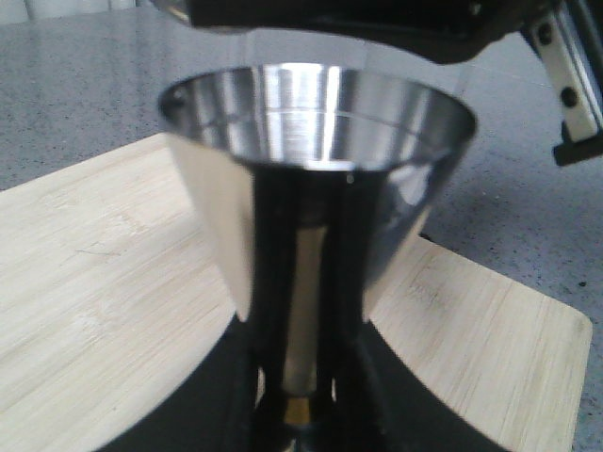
What's the depth of pixel (x=458, y=194) in this frame, in inches? Just the number. Answer: 13.5
Pixel (x=358, y=229) or pixel (x=550, y=239), which one's closer? Answer: pixel (x=358, y=229)
Is pixel (x=260, y=84) or pixel (x=501, y=388) the nearer one? Answer: pixel (x=260, y=84)
At what distance from the camera does pixel (x=531, y=283) appear, in inches? Just the number. Answer: 10.6
